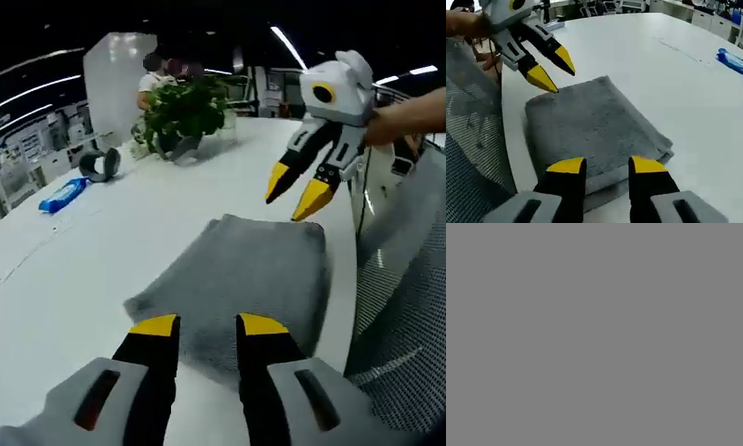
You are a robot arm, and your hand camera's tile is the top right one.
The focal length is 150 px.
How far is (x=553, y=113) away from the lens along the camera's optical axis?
252mm

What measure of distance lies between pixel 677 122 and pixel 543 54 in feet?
0.84

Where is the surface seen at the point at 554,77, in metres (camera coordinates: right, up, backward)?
(-0.097, 0.081, -0.349)

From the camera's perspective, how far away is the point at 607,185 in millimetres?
170

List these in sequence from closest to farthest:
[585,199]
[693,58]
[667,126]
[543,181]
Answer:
1. [543,181]
2. [585,199]
3. [667,126]
4. [693,58]

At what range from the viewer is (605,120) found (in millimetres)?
237

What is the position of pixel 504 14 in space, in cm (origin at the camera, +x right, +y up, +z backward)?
(-12.2, 12.1, -14.1)

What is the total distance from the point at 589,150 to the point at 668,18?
107.8 centimetres

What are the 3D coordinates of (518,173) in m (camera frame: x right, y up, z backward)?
(-0.113, -0.097, -0.193)

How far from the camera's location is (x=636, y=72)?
349 mm

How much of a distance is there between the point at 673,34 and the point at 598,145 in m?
0.65

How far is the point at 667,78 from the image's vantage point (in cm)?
32.9

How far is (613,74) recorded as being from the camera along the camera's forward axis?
1.140ft

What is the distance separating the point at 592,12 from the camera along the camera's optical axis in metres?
2.11

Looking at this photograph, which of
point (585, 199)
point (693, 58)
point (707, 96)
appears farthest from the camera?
point (693, 58)

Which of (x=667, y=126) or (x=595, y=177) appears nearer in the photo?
(x=595, y=177)

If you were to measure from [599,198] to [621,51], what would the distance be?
0.40 meters

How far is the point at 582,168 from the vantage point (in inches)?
3.87

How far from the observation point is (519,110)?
27.9 cm

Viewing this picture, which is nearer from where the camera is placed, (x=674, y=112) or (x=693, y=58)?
(x=674, y=112)

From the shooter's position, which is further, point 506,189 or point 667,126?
point 667,126

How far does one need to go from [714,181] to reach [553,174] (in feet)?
0.74

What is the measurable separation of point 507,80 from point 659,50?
48.3cm
